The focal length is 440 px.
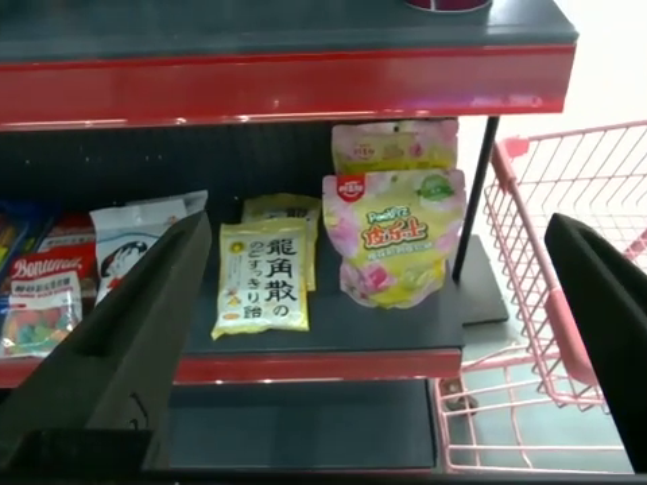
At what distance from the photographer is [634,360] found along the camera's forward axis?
8.3 cm

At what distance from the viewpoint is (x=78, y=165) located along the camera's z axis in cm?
72.6

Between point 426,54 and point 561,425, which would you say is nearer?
point 426,54

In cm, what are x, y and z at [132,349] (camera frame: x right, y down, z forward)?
(-3.3, 1.9, 7.9)

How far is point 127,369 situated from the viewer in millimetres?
78

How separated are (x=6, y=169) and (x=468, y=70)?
0.76 metres

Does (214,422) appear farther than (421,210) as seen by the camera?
Yes

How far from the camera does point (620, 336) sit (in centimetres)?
8.7

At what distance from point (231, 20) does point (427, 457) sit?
2.719ft

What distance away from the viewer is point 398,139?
58.3 cm

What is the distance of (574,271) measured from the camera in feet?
0.34

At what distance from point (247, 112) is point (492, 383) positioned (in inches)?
35.80

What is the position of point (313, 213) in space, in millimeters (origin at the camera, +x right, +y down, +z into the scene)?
(-15, -45, 716)

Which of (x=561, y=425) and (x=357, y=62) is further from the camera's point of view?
(x=561, y=425)

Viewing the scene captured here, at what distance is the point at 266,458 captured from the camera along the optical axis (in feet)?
2.86

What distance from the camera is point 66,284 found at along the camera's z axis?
25.06 inches

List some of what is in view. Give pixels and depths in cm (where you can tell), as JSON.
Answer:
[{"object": "yellow bag", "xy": [262, 279], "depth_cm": 63.4}, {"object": "pink-green bag", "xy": [394, 233], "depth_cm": 53.7}, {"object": "pink wire cart", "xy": [640, 256]}]

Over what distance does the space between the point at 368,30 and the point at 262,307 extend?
419 mm
